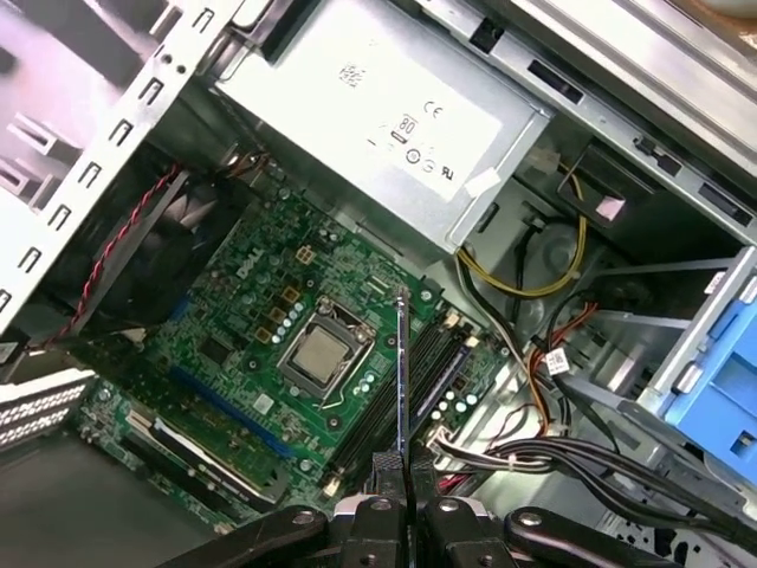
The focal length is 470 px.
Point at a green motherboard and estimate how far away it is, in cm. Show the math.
Position in the image: (251, 405)
Edge pixels: (160, 487), (396, 264)
Span in the image = sqrt((396 - 160)^2 + (487 - 264)^2) = 325 px
Physical span ≈ 24.4 cm
Distance = focal length * physical span / span in the image = 470 * 24.4 / 325 = 35.3 cm
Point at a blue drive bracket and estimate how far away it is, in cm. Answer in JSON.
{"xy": [716, 414], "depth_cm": 19.8}
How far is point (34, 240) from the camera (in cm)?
19.6
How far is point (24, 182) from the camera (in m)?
0.344
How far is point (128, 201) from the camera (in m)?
0.212
